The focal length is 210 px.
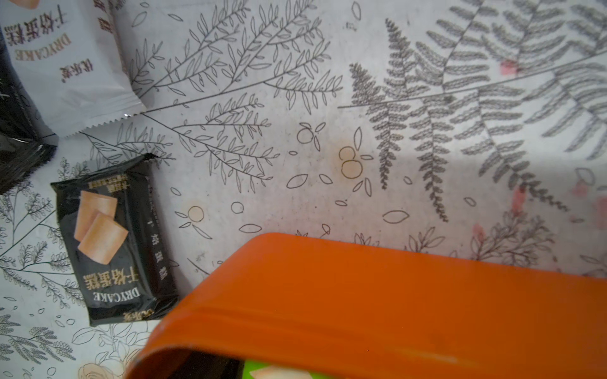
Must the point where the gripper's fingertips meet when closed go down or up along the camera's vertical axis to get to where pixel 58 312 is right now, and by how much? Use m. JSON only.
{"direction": "down", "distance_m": 0.019}

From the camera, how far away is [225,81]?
0.10m

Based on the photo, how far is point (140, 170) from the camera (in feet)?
0.34

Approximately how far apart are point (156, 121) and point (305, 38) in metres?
0.08

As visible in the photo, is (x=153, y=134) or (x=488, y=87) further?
(x=153, y=134)

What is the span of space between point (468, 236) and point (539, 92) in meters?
0.06

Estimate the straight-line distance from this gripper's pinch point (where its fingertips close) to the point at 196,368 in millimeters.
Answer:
47

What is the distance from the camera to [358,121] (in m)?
0.09

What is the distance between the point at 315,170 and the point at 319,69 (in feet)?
0.13

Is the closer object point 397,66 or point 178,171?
point 397,66

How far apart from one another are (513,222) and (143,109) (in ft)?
0.54

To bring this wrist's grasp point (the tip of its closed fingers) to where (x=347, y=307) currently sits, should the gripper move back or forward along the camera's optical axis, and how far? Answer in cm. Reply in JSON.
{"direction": "back", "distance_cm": 3.9}

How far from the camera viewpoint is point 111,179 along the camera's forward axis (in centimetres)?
9.5

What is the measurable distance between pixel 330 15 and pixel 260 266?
0.306 ft

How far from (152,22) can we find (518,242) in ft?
0.59

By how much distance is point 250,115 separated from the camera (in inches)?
3.75

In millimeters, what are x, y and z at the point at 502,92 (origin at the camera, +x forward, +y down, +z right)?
(80, -34, 73)

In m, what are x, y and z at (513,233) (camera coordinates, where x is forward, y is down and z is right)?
(0.086, 0.016, 0.083)

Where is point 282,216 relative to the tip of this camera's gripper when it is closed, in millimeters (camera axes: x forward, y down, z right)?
(5, -39, -12)

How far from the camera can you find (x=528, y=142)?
0.08 metres

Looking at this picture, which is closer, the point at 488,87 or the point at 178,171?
the point at 488,87

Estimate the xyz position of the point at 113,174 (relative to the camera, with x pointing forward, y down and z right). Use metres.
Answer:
(0.096, -0.007, -0.087)

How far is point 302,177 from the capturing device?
0.10 m

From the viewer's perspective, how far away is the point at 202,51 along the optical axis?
0.310 ft

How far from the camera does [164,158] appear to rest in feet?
0.34
